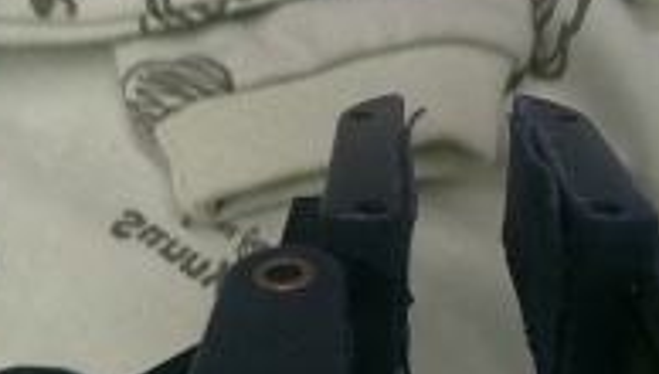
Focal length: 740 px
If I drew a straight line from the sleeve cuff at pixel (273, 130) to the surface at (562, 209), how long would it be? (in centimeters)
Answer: About 6.4 cm.
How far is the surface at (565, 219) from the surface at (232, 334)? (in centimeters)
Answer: Close to 3.6 cm.
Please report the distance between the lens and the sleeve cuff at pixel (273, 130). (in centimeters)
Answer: Close to 13.0 cm.
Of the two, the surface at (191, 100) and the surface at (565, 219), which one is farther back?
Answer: The surface at (191, 100) is deeper.
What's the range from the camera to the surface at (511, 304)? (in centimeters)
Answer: It's roughly 12.5 cm from the lens.
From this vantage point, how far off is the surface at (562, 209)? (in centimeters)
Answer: It's about 7.8 cm away.
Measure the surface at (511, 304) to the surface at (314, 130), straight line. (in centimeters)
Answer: I get 4.5 cm.
